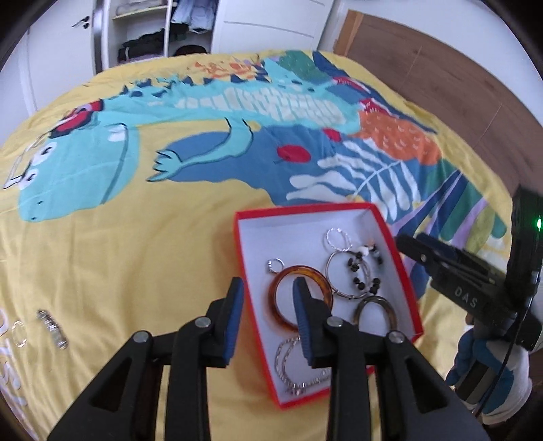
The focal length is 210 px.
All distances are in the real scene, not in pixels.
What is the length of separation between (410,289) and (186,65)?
940 mm

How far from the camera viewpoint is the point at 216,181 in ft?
0.912

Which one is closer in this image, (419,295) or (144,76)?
(419,295)

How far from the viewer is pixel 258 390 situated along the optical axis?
15.9 centimetres

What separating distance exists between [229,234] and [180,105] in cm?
36.0

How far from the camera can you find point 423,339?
205 millimetres

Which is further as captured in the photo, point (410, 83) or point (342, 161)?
point (410, 83)

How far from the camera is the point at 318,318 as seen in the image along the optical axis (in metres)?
0.084

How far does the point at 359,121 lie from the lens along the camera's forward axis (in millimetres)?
484

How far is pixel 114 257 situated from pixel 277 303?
19.5cm

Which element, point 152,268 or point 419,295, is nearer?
point 152,268

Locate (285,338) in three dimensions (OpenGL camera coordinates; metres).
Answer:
(0.017, -0.112, -0.194)

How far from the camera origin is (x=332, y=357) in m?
0.065

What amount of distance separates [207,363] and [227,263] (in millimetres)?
158

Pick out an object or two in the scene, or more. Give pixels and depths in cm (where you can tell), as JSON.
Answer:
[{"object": "silver bracelet", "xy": [50, 328]}, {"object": "amber bangle", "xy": [319, 277]}, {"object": "clear ring", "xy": [19, 334]}, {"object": "yellow bedspread", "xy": [118, 254], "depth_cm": 19.5}, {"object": "wooden headboard", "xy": [441, 84]}, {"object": "silver chain", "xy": [292, 369]}]

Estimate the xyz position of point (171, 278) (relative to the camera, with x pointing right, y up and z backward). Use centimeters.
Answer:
(-10.3, -5.2, -19.9)

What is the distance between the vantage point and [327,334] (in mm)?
74

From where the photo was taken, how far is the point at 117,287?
6.99 inches
